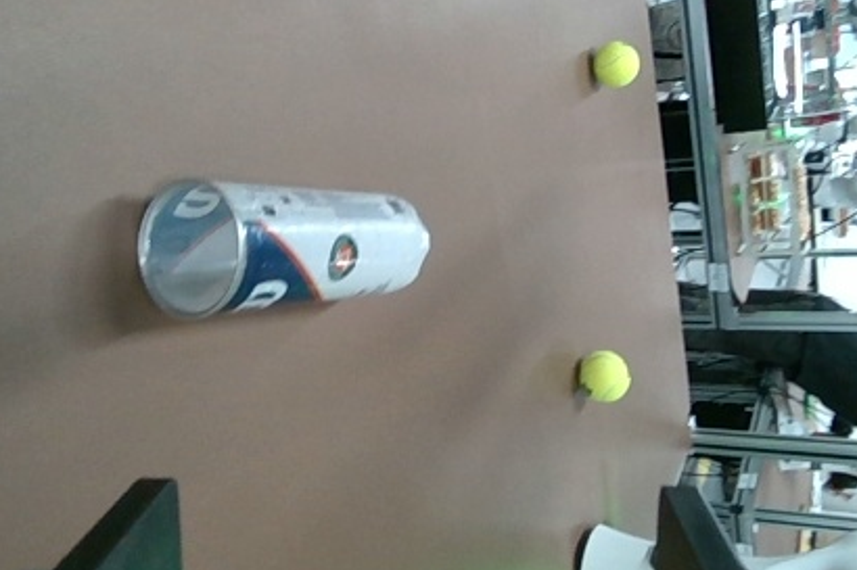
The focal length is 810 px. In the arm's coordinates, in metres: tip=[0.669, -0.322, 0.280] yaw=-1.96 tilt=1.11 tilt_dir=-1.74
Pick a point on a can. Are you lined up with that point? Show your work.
Can: at (312, 243)
Spot straight below the gripper: left of the image
Gap right in the image ~ 0.260 m
Gap up in the image ~ 0.090 m
Image right, in the arm's axes = (cos(yaw), sin(yaw)) = (cos(-1.96), sin(-1.96)) = (-0.379, -0.925)
Image up, in the arm's axes = (-sin(yaw), cos(yaw)) = (0.925, -0.379)
Move = gap right * image right + gap up * image up = 0.260 * (-0.379, -0.925) + 0.090 * (0.925, -0.379) = (-0.015, -0.275) m
New position = tip + move = (0.669, -0.322) + (-0.015, -0.275) = (0.654, -0.597) m
Distance to move = sqrt((-0.015)**2 + (-0.275)**2) = 0.275 m
Lined up (within 0.02 m)? 0.275 >= 0.02, so no
